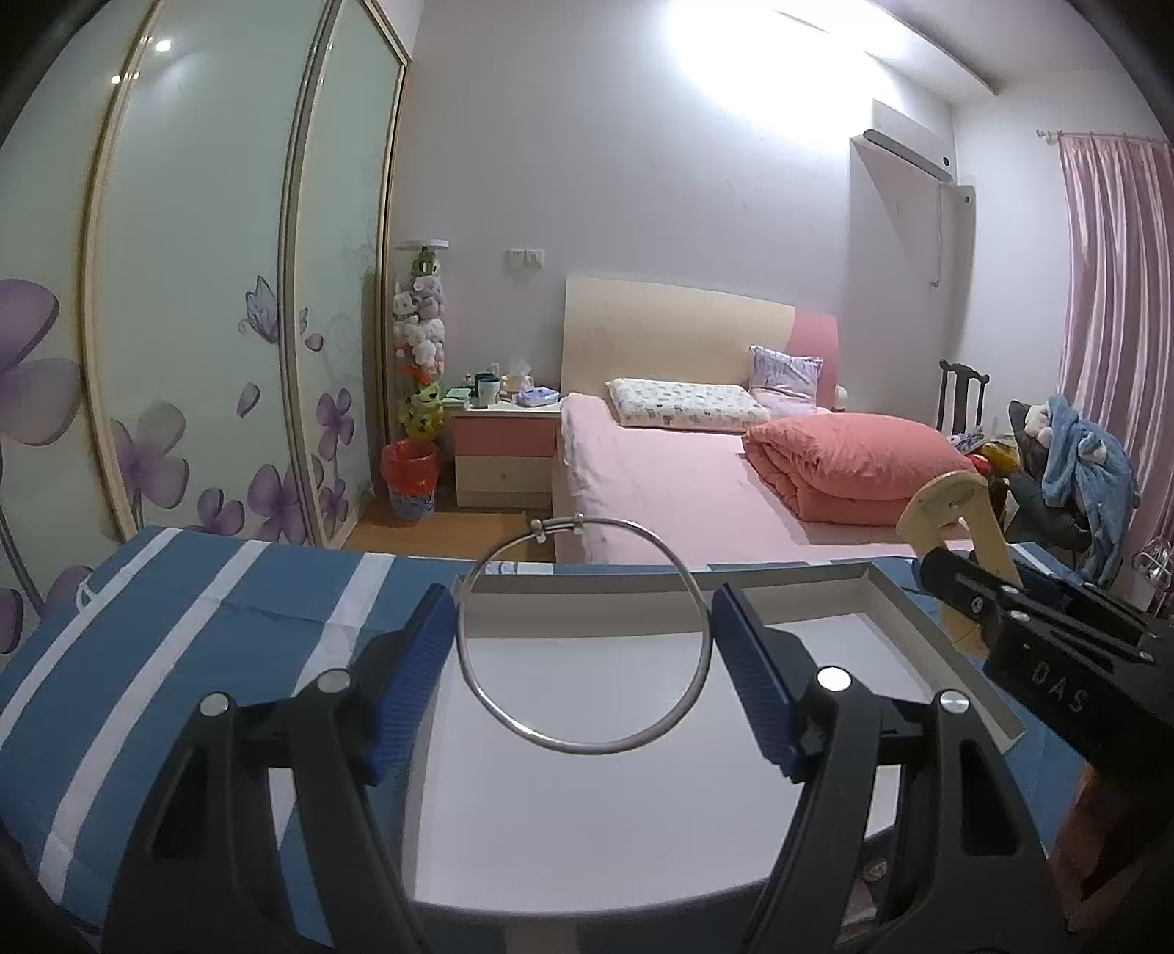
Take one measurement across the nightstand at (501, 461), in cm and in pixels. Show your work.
Real size: about 46.6 cm
Edges: (500, 507), (504, 401)
Size in pixels = sqrt((504 - 500)^2 + (507 - 401)^2) = 106 px
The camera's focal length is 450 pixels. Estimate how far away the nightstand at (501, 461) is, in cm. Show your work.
Distance = focal length * real size / size in pixels = 450 * 46.6 / 106 = 197.8 cm
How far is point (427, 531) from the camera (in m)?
1.76
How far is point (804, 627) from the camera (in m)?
0.29
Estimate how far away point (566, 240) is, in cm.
189.4
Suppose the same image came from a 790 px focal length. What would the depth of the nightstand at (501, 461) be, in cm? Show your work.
Distance = focal length * real size / size in pixels = 790 * 46.6 / 106 = 347.3 cm
